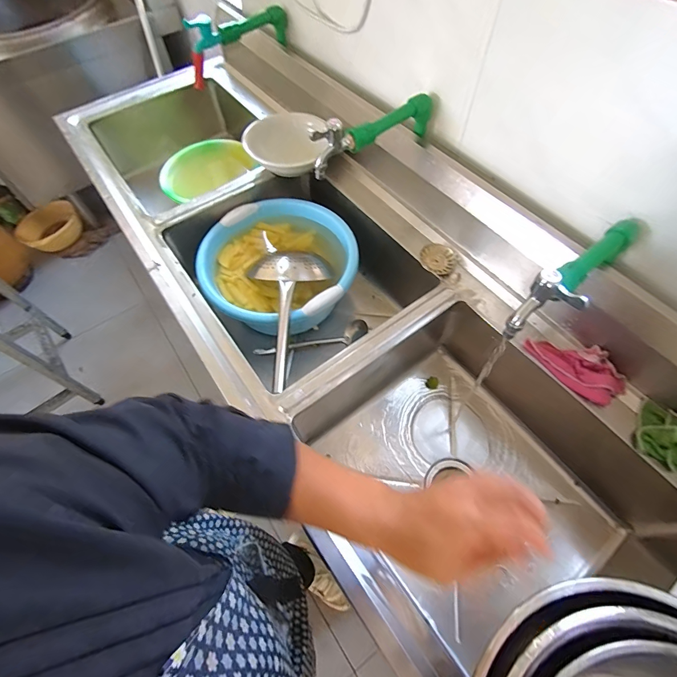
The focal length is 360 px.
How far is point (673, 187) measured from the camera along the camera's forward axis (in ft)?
1.60

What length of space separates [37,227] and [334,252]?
61.63 inches

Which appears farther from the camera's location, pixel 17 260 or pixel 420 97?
pixel 17 260

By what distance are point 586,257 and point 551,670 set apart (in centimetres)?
45.8

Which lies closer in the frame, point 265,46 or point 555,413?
point 555,413

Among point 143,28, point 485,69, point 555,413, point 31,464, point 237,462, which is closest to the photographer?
point 31,464

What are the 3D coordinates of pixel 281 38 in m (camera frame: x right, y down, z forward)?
(-0.144, -0.760, 0.919)

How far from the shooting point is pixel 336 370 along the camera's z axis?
2.035 feet

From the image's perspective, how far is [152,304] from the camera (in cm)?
162.5

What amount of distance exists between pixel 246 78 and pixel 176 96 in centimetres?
21.4

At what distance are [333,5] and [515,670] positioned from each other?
108.1 centimetres

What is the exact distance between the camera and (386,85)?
0.76 meters

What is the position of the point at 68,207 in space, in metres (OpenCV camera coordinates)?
(-1.166, -0.564, 1.564)

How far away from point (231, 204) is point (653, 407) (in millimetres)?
911

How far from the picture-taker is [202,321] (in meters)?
0.69

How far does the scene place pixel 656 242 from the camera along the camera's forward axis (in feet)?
1.72

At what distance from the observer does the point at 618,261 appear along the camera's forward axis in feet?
1.85

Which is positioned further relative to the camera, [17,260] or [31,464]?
[17,260]

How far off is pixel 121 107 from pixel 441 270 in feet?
3.42

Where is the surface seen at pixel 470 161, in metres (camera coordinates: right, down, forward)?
(0.248, -0.333, 0.682)

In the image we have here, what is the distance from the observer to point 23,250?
1575 millimetres

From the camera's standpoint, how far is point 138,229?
2.577ft

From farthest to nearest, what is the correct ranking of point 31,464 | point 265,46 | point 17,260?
1. point 17,260
2. point 265,46
3. point 31,464
